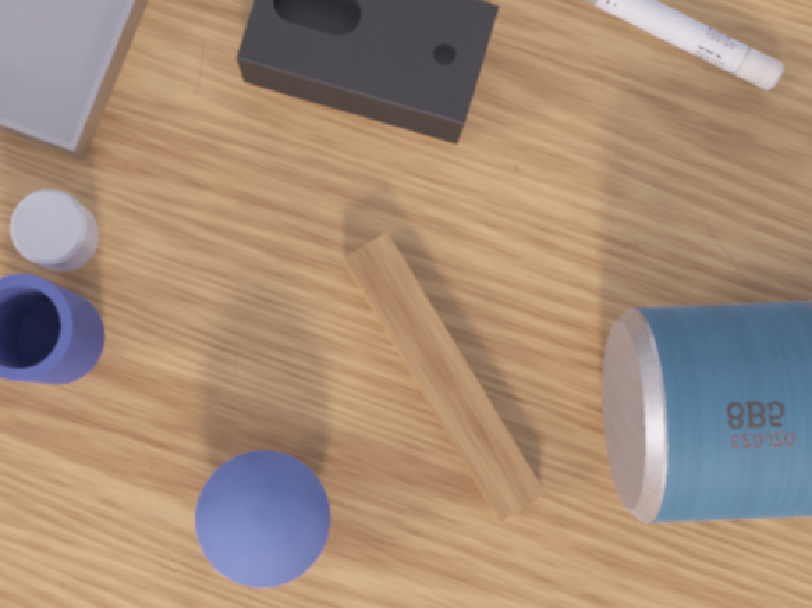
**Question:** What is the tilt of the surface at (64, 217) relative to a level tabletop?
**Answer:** 0°

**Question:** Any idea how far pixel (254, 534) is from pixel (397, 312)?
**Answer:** 8.8 centimetres

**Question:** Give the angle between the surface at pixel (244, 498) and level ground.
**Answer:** 24°

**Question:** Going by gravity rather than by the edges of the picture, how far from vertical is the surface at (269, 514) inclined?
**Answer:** 78°

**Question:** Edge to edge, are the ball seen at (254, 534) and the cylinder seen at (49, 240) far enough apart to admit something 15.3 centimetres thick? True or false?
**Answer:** False

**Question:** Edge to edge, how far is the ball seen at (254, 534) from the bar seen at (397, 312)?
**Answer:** 4.4 centimetres

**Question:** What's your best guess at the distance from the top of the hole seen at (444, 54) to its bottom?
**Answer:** 0.4 centimetres

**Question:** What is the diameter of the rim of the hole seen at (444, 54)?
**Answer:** 0.7 centimetres

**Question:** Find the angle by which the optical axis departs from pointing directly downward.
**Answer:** 6°

